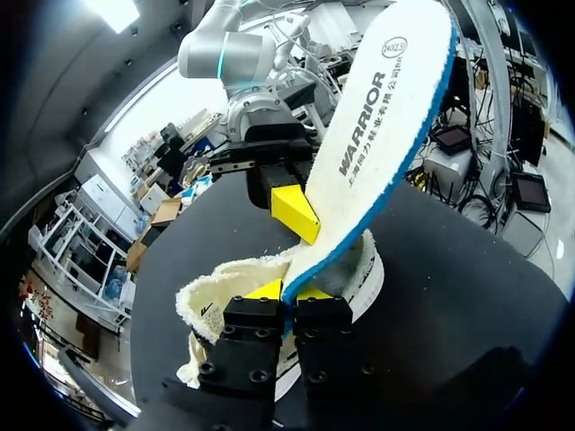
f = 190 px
As for point (441, 172) and point (296, 135), the farther away is point (441, 172).
Seen from the camera, point (199, 260) lies at a depth of 0.336m.
The camera's distance to point (143, 318) comes out to 0.305m.
Measured from the camera, point (289, 77) is 1.679m away.
The scene depth at point (150, 185) is 3.447m.
The depth of point (169, 273) is 0.367m.
